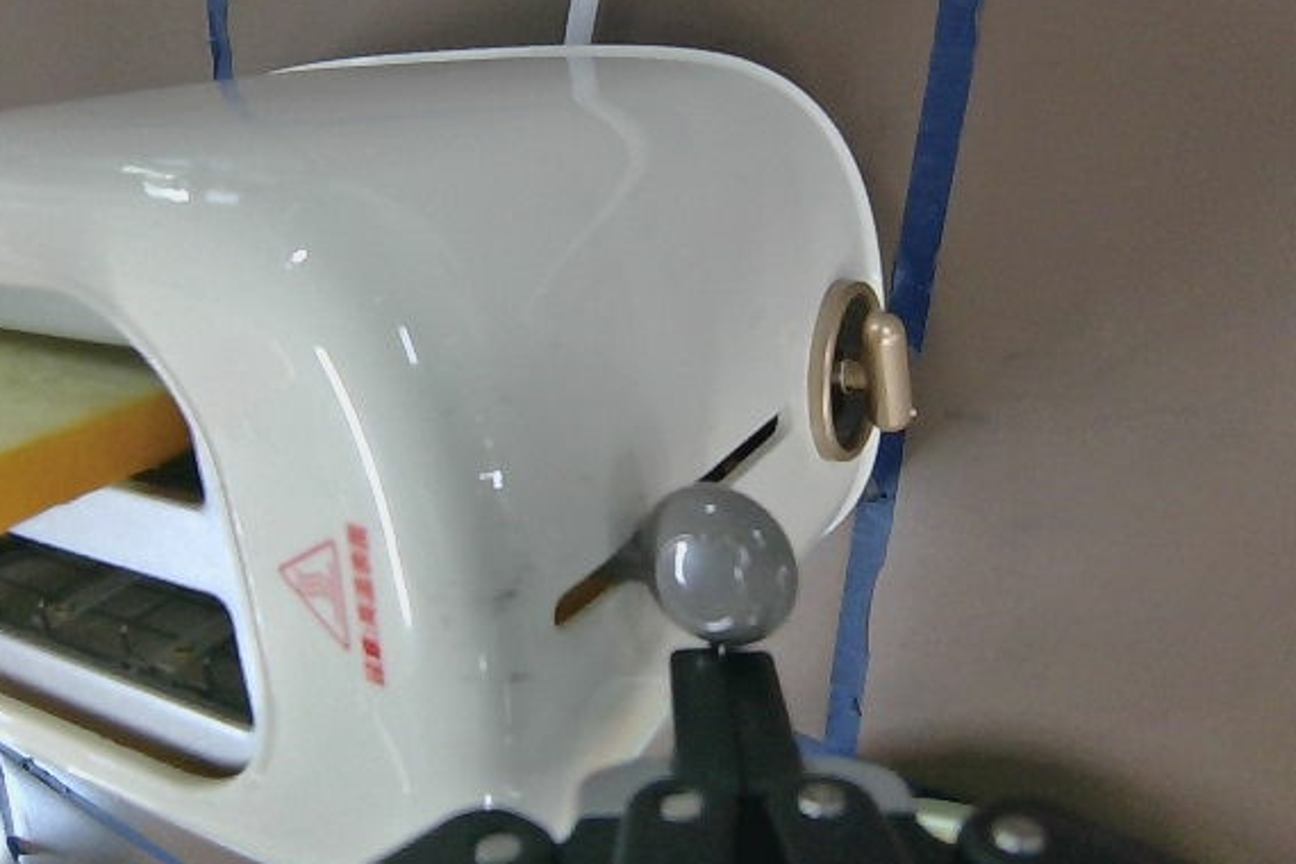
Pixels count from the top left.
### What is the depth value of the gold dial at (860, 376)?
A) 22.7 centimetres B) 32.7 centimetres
A) 22.7 centimetres

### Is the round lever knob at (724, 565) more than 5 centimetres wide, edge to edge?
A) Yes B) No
B) No

